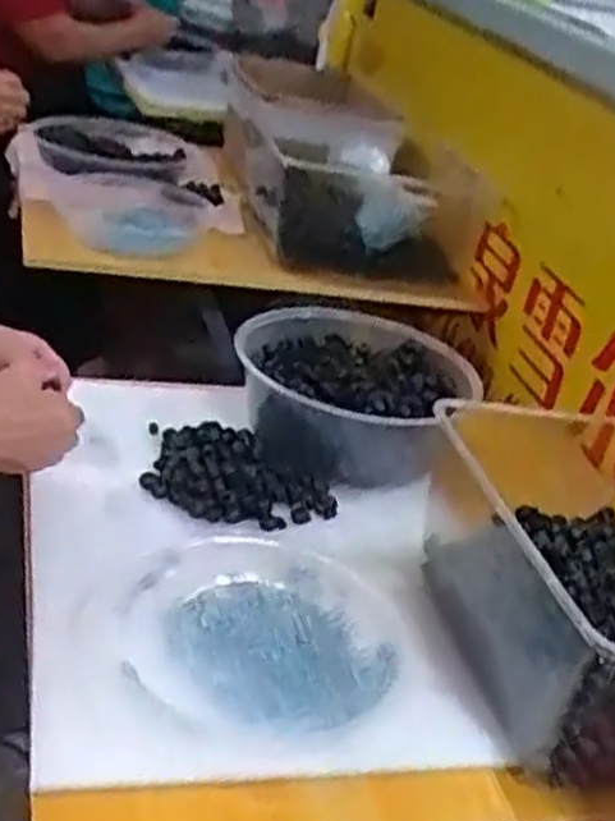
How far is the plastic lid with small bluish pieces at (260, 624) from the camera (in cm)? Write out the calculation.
Edge pixels: (119, 636), (395, 636)
Actual size ≈ 20.3 cm
Size in pixels = 395 − 119 = 276 px
Focal length ≈ 1010 px
Distance from the camera = focal length × actual size ÷ size in pixels = 1010 × 20.3 ÷ 276 = 74.3 cm
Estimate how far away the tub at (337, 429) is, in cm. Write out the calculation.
Edge pixels: (245, 397), (483, 397)
Actual size ≈ 23.3 cm
Size in pixels = 483 − 245 = 238 px
Distance from the camera = focal length × actual size ÷ size in pixels = 1010 × 23.3 ÷ 238 = 98.9 cm
